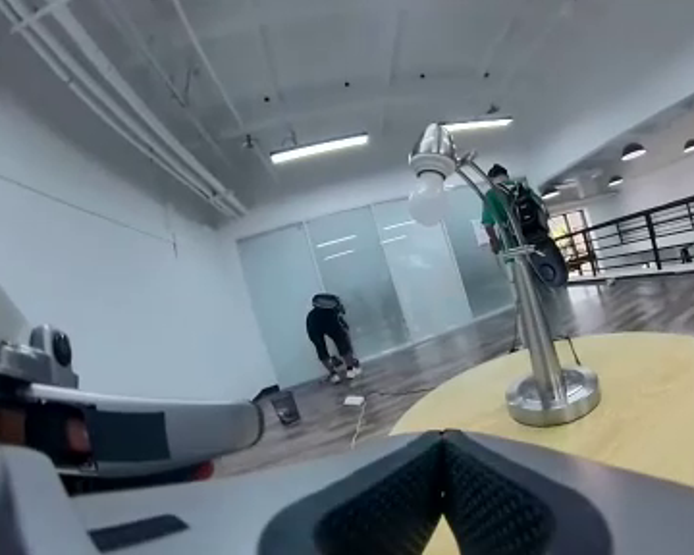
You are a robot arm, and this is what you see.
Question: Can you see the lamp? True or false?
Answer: True

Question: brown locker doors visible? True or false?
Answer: False

